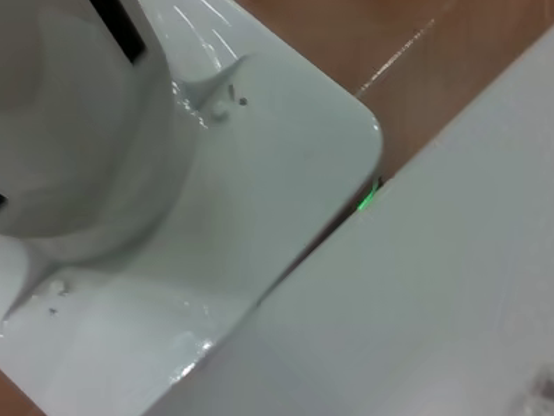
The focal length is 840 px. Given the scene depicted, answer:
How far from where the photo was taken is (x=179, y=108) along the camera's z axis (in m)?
0.789

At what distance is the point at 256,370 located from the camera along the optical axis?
0.246m

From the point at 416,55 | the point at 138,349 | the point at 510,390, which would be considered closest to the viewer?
the point at 510,390

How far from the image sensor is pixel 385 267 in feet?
0.819

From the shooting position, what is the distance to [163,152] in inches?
29.13

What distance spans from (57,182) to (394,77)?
22.95 inches

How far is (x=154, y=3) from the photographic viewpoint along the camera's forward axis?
81.8 centimetres

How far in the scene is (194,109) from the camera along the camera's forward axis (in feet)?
2.608

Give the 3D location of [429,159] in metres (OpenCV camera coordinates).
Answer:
(0.046, -0.015, 0.256)

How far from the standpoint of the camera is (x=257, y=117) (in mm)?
785

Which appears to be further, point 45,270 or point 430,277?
point 45,270

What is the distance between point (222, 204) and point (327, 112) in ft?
0.423

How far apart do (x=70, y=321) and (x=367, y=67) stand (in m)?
0.543

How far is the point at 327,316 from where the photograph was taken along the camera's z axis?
0.812ft

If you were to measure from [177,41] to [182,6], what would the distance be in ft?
0.117

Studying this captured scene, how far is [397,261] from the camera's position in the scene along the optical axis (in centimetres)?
25.0

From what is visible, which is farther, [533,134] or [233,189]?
[233,189]

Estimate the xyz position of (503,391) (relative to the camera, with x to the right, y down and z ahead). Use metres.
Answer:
(0.064, 0.052, 0.240)

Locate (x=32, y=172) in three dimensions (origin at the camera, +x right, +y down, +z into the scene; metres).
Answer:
(-0.174, -0.025, 0.604)

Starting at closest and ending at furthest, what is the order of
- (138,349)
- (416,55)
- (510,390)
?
1. (510,390)
2. (138,349)
3. (416,55)

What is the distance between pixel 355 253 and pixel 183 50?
0.587 meters

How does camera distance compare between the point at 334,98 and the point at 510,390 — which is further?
the point at 334,98

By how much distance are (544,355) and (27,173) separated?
1.456ft
